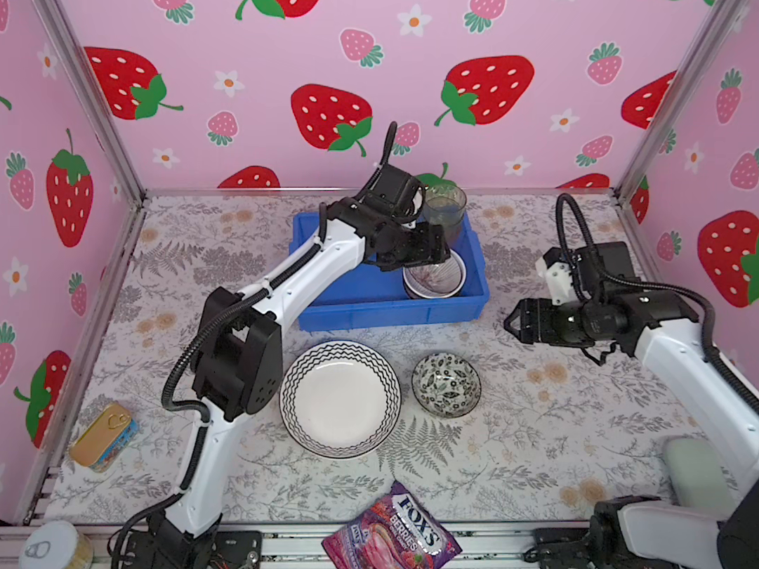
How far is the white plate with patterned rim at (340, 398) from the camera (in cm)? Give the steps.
Actual span ≈ 20.1 cm
Edges: (340, 339), (340, 458)
Span in the image = 458 − 339 = 119 px
Focal length ≈ 510 px
Distance = focal length × actual span / span in the image = 510 × 20.1 / 119 = 86.1 cm
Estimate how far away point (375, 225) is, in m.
0.680
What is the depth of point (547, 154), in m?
1.196
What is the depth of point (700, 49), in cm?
96.9
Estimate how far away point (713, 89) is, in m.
0.976
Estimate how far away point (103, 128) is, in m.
1.095
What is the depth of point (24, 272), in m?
0.861
